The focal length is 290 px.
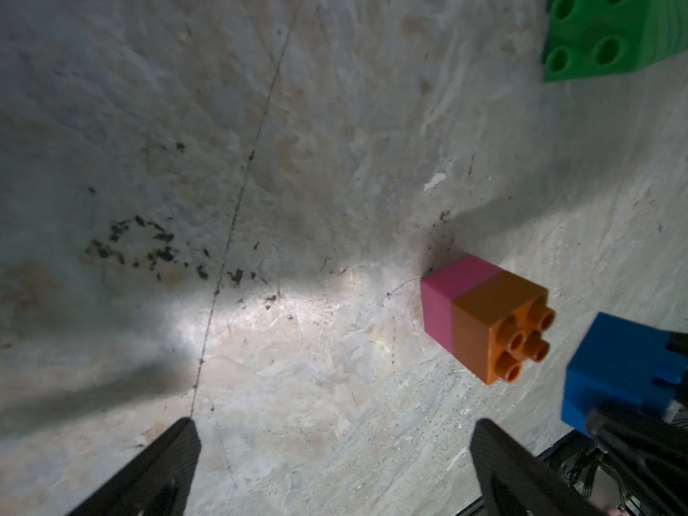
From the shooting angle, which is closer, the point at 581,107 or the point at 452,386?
the point at 581,107

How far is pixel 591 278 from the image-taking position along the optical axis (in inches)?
8.57

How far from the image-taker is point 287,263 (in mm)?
106

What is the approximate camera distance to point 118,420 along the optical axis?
9.7cm

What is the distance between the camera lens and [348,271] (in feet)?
0.39

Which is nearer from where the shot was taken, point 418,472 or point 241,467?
point 241,467

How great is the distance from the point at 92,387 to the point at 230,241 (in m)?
0.06

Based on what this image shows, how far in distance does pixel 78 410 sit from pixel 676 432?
0.19m

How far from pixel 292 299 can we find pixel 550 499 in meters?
0.09

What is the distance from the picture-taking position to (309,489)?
0.517ft

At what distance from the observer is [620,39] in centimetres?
10.3

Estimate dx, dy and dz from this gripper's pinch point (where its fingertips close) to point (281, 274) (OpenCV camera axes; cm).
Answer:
(-2.0, -4.6, 1.2)

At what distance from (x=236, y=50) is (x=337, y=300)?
0.09 metres

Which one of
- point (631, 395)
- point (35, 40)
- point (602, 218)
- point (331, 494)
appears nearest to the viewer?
point (35, 40)

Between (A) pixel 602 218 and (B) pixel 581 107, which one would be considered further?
(A) pixel 602 218

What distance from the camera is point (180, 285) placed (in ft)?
0.30

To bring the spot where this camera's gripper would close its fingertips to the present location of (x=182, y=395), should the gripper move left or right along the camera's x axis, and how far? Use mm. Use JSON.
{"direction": "left", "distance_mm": 57}

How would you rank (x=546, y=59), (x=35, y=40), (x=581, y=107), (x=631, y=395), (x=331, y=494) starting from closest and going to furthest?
(x=35, y=40), (x=631, y=395), (x=546, y=59), (x=581, y=107), (x=331, y=494)

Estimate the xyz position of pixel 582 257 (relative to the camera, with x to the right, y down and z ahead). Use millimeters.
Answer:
(160, 0, 201)

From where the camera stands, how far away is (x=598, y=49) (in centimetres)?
10.9

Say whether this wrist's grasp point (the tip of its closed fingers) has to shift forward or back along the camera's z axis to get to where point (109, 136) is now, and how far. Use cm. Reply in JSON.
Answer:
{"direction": "back", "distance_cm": 2.2}

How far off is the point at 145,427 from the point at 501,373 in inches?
5.56

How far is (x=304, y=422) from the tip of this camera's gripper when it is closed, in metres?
0.05

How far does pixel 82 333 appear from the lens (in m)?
0.08

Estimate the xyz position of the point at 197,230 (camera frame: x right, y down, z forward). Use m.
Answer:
(-0.046, -0.008, 0.089)

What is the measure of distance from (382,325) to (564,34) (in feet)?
0.43

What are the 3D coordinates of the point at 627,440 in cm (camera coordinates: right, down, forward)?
(9.7, 5.9, 10.1)
